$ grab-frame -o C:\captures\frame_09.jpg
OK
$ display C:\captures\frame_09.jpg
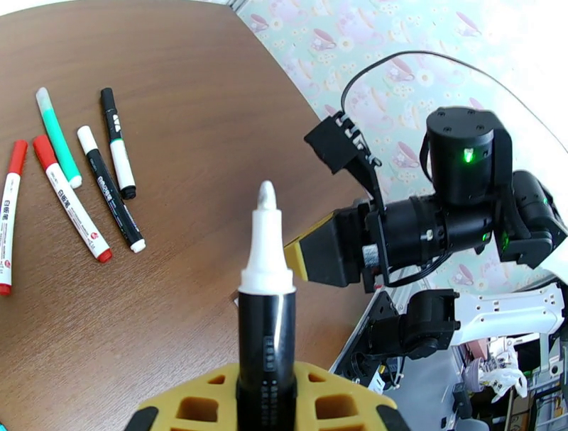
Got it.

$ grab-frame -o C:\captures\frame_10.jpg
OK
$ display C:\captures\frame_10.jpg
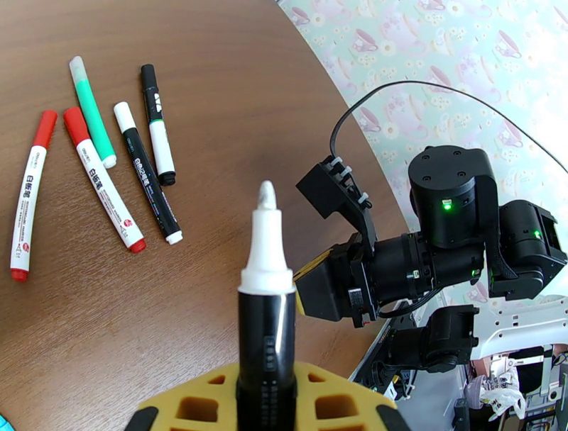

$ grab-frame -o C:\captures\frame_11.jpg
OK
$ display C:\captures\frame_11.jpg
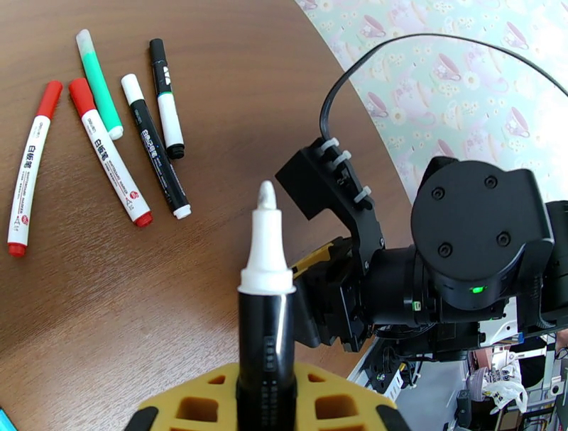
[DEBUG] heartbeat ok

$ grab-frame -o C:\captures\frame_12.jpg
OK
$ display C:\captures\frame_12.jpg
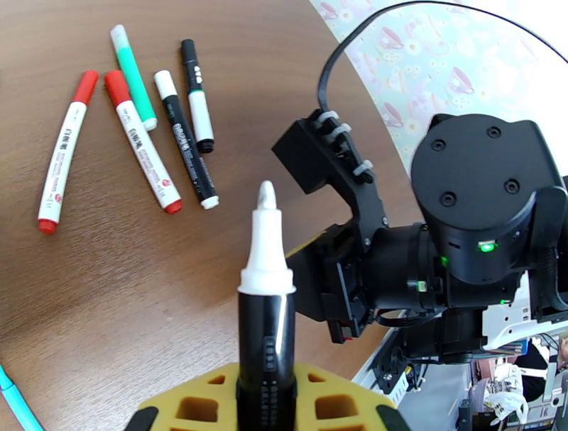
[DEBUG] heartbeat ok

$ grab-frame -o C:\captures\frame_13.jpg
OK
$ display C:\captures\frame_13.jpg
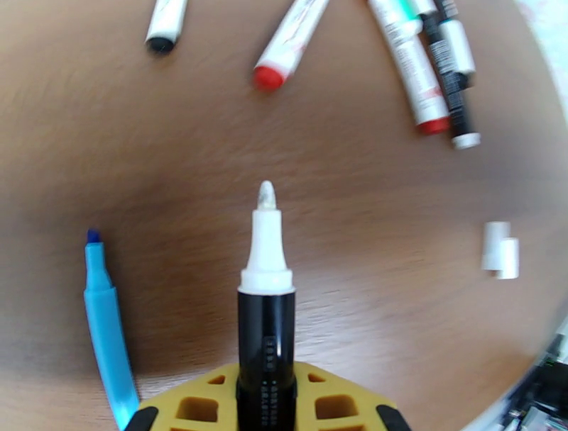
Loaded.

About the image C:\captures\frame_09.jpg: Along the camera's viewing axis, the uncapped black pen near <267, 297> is 6.6 centimetres out.
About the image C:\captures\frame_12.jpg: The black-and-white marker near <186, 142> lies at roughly 24.8 centimetres from the camera.
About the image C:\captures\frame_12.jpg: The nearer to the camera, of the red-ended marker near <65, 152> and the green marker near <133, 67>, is the red-ended marker.
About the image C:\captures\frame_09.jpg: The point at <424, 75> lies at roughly 50.4 centimetres from the camera.
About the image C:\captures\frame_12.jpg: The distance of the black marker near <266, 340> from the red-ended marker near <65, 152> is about 20.2 centimetres.
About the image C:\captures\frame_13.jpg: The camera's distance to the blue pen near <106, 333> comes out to 10.5 centimetres.
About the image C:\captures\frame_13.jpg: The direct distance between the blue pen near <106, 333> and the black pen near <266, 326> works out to 8.0 centimetres.
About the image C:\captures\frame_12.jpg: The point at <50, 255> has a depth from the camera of 16.8 centimetres.
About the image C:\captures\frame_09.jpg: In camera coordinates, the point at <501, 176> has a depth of 17.3 centimetres.
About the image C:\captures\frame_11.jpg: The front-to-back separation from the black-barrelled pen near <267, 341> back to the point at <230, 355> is 17.3 centimetres.
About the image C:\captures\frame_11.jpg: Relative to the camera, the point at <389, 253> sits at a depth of 20.4 centimetres.
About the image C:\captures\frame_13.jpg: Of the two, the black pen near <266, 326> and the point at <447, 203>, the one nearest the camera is the black pen near <266, 326>.
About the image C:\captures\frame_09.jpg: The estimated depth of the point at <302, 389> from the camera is 7.2 centimetres.
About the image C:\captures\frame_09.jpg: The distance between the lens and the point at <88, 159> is 25.2 centimetres.
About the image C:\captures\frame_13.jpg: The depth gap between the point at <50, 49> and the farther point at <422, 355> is 5.1 centimetres.
